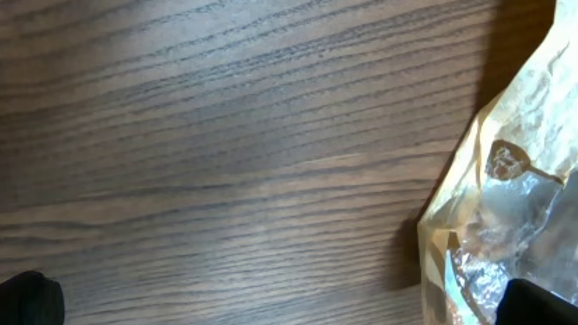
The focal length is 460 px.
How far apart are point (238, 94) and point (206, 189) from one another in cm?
4.6

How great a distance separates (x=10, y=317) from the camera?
0.264ft

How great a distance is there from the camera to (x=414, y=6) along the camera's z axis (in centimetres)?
21.3

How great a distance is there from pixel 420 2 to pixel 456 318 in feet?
0.508

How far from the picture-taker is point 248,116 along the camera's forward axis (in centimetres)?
20.4

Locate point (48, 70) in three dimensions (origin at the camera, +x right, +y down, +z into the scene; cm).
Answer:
(-9.5, -3.6, 17.4)

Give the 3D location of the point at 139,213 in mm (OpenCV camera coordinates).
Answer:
(-67, 23, 202)

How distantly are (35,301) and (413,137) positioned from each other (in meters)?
0.188

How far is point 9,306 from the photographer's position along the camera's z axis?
81 mm

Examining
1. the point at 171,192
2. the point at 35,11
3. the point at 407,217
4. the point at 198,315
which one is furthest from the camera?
the point at 407,217

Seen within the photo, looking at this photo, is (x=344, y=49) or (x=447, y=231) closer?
(x=344, y=49)

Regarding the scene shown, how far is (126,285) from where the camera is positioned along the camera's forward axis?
210 millimetres

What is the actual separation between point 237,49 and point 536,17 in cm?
15.9

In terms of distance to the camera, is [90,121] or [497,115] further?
[497,115]

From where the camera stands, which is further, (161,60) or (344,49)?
(344,49)

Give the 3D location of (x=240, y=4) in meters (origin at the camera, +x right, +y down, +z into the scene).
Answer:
(-0.021, -0.067, 0.189)

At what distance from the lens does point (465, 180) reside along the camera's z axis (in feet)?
0.803

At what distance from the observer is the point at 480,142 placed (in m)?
0.237

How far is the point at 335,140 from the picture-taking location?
221 mm

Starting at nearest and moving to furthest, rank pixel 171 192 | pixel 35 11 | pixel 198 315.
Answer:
1. pixel 35 11
2. pixel 171 192
3. pixel 198 315

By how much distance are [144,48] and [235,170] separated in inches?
2.63

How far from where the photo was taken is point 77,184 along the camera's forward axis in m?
0.190

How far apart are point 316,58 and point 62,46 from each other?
10.7cm
